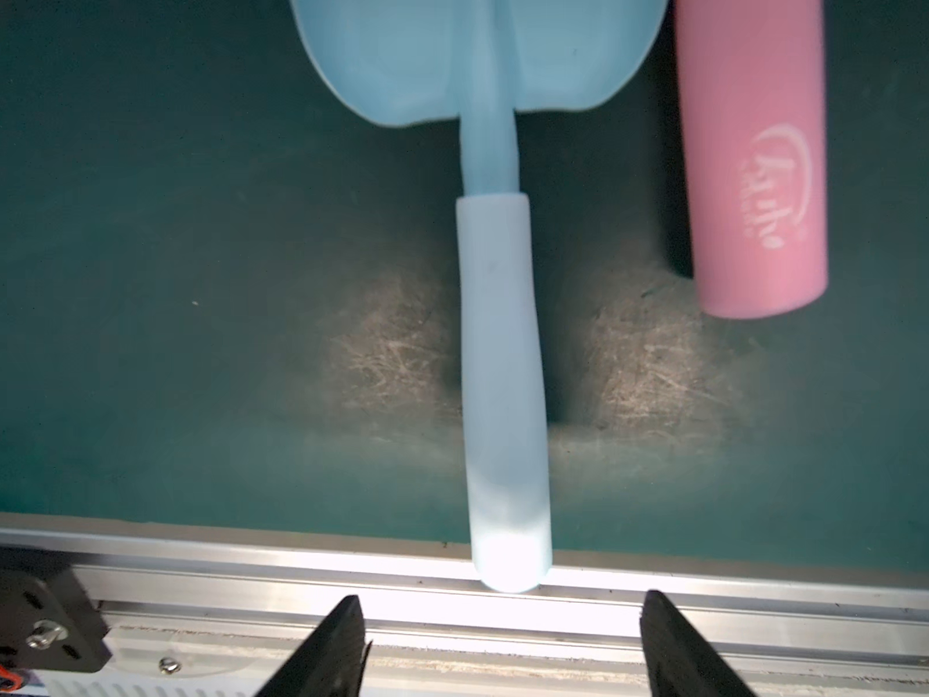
The blue shovel vs. the rail — which is nearer the gripper?
=> The blue shovel
To center the gripper's aim on the pink bottle, which vertical direction in the camera picture?
=> Up
Along the approach vector, what's the offset from the TCP to the pink bottle?
=> 2.9cm
